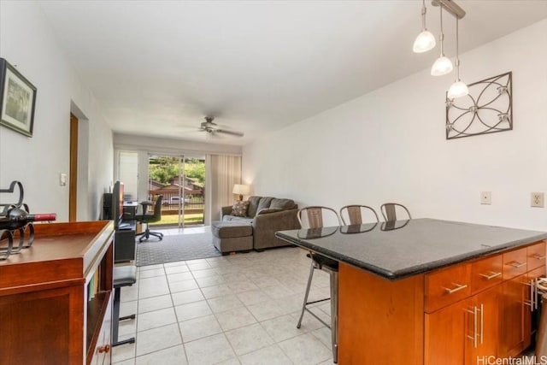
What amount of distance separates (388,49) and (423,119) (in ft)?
3.09

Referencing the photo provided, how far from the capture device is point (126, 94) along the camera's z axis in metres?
3.58

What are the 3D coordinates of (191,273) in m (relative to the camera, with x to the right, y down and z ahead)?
(-1.12, 1.23, 3.39)

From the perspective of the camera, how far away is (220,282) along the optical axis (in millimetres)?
3062

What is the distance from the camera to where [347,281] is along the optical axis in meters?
1.49

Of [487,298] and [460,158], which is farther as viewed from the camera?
[460,158]

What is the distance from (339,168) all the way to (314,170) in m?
0.68

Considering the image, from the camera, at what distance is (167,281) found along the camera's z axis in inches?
122

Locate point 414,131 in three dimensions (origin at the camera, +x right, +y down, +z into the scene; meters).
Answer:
(1.65, -0.60, 2.92)

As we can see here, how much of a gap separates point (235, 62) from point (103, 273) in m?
2.22

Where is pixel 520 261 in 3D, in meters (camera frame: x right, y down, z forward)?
(1.62, 0.52, 1.64)

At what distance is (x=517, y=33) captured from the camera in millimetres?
2125

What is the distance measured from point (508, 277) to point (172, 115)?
4.86m

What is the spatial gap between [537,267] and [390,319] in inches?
55.8

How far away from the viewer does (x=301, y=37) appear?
2174 millimetres

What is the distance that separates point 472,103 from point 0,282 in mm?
3318

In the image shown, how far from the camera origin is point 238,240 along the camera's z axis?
429 centimetres

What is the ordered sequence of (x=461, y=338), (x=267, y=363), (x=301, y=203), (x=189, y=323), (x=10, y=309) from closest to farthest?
(x=10, y=309), (x=461, y=338), (x=267, y=363), (x=189, y=323), (x=301, y=203)

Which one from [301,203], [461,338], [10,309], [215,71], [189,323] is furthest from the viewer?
[301,203]

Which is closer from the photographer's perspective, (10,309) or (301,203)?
(10,309)

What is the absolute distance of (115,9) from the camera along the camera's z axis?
1.85 meters

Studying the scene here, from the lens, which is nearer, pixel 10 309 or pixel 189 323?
pixel 10 309

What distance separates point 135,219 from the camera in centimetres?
496
